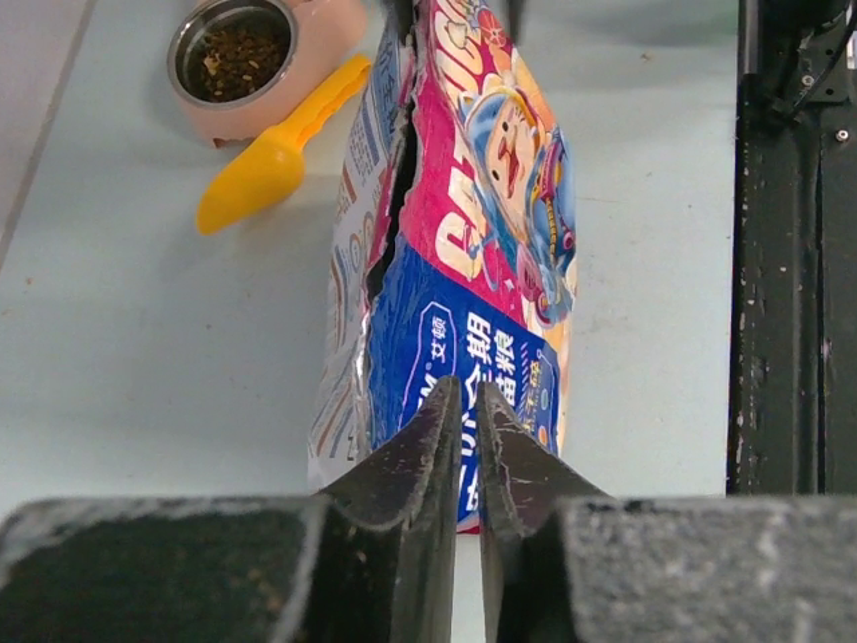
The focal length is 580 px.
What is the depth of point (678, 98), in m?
0.521
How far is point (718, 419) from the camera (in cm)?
44.3
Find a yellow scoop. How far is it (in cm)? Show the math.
Pixel: (256, 181)
Edge pixels: (268, 129), (304, 168)
Span in pixels = √((304 - 268)² + (168 - 129)²) = 53 px
Physical span ≈ 4.5 cm
Depth = focal length · physical span / span in pixels = 580 · 4.5 / 53 = 49.2 cm
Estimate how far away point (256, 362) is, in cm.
51.3
